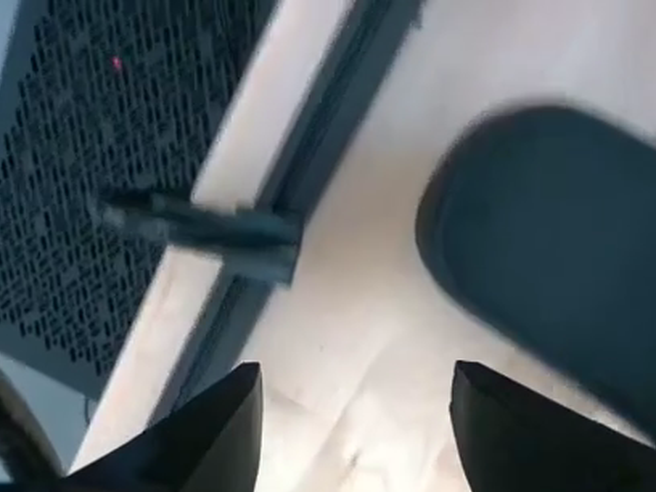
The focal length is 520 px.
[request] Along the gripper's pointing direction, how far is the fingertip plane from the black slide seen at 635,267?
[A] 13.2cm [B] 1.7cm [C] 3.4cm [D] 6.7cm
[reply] D
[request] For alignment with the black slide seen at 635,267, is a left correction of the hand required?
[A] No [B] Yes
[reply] A
